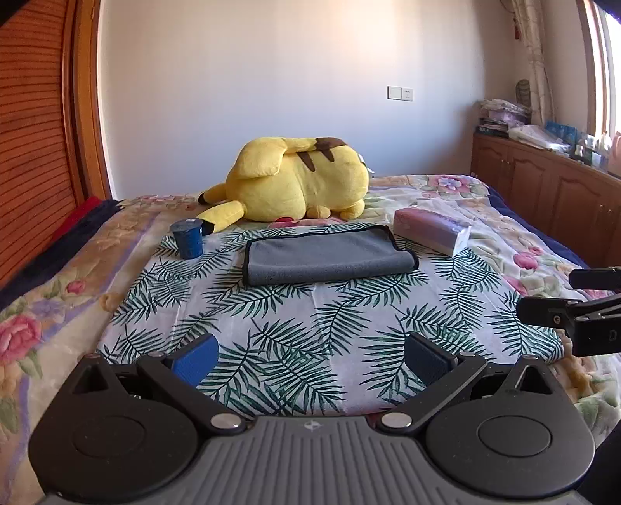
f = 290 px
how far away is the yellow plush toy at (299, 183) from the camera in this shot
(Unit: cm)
About 73.0 centimeters.

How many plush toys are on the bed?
Just one

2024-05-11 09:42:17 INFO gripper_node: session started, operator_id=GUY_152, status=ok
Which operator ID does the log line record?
GUY_152

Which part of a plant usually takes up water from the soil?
The roots

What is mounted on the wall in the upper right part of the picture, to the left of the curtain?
It is a white light switch panel.

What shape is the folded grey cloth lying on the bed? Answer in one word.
Rectangular

